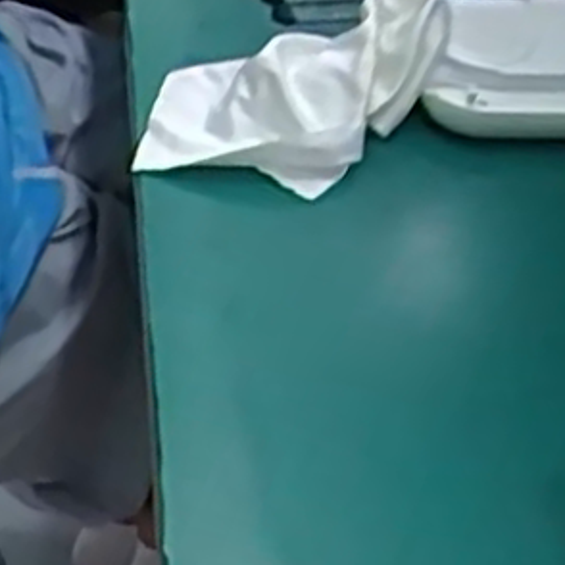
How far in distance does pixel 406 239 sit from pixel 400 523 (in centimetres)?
13.7

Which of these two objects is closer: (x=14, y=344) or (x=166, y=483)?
(x=166, y=483)

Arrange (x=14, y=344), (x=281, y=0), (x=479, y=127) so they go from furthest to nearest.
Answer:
(x=14, y=344)
(x=281, y=0)
(x=479, y=127)

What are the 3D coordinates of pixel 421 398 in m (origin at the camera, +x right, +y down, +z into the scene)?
(0.049, 0.041, 0.447)

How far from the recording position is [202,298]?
1.525 feet

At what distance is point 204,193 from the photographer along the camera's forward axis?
0.516m

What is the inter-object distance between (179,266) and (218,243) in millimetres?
22

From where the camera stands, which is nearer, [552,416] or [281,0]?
[552,416]

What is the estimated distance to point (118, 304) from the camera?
86.5 centimetres

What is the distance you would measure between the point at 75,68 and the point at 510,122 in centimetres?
37.9

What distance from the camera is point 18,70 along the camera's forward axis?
2.749ft

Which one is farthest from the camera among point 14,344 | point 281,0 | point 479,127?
point 14,344

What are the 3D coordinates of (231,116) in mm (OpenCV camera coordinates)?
(-22, -70, 541)

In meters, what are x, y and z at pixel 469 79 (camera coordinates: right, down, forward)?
(0.079, -0.086, 0.555)

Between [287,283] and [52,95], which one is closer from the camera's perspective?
[287,283]

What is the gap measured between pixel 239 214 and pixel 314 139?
0.045 metres

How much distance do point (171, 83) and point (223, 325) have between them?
14.7cm

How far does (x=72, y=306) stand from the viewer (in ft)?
2.629

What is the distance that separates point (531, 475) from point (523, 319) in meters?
0.089

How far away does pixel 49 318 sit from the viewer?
795 millimetres

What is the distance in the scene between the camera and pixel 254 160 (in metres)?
0.524

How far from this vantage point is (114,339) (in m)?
0.890

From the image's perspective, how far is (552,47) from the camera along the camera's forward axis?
1.894 ft
